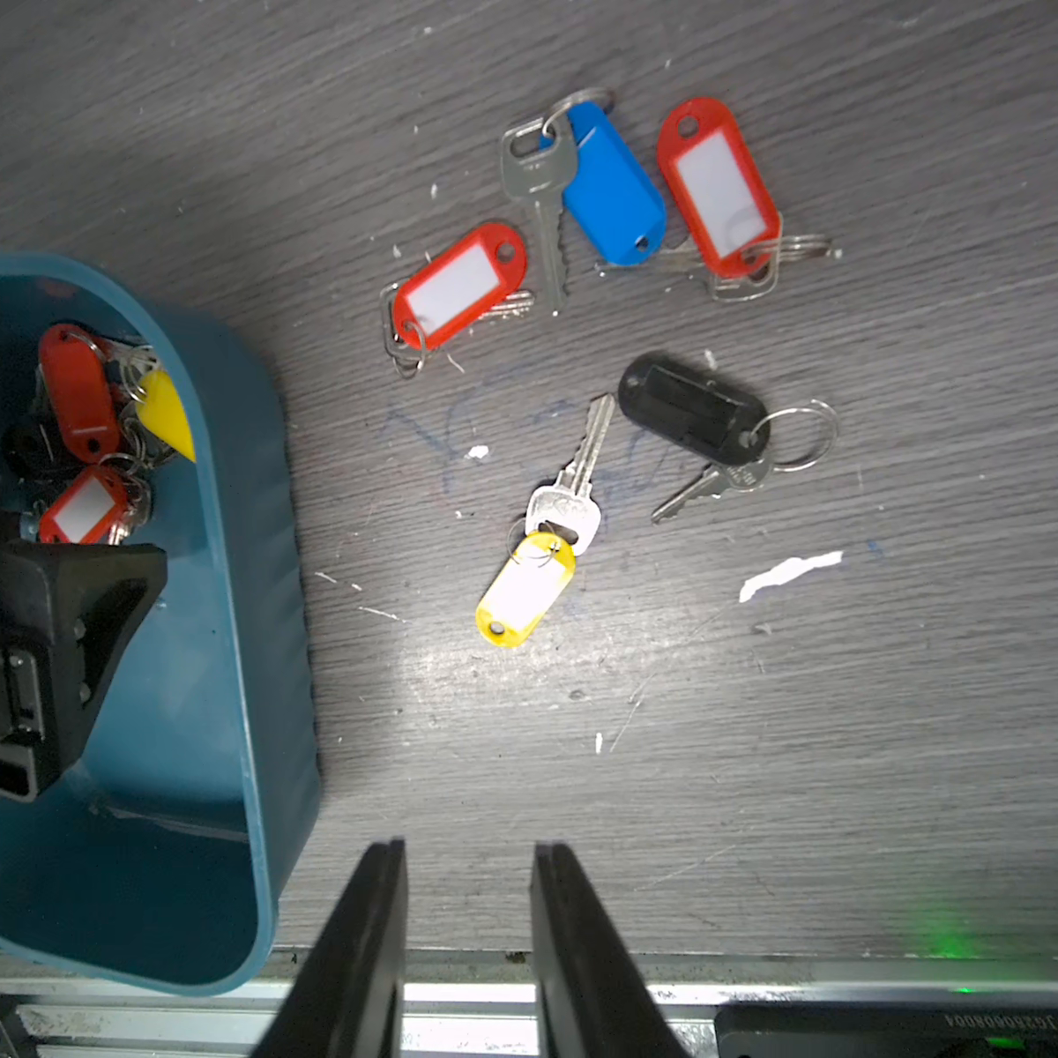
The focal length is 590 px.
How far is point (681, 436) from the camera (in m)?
0.189
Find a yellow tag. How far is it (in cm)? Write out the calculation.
Location: (531, 582)
Edges: (489, 641), (561, 537)
Span in the image = √((561 - 489)² + (641 - 537)²) = 126 px
True span ≈ 4.9 cm
Distance from the camera = focal length · true span / span in the image = 590 · 4.9 / 126 = 22.9 cm
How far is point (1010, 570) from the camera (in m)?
0.183
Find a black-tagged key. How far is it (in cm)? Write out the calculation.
Location: (672, 398)
Edges: (624, 374), (766, 446)
Span in the image = √((766 - 624)² + (446 - 374)²) = 159 px
True span ≈ 4.9 cm
Distance from the camera = focal length · true span / span in the image = 590 · 4.9 / 159 = 18.2 cm
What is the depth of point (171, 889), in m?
0.258
